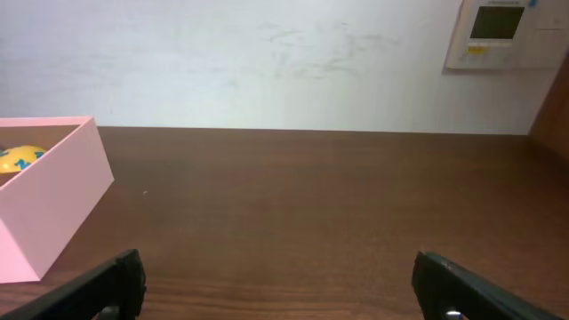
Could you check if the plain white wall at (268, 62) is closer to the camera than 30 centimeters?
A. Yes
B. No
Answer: B
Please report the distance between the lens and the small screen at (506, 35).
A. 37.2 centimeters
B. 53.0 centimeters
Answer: B
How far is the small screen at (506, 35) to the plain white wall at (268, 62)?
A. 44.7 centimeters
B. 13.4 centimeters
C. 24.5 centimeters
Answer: A
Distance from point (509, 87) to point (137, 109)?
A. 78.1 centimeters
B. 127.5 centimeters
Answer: A
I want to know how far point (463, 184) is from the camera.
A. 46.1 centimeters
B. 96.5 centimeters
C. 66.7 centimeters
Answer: A
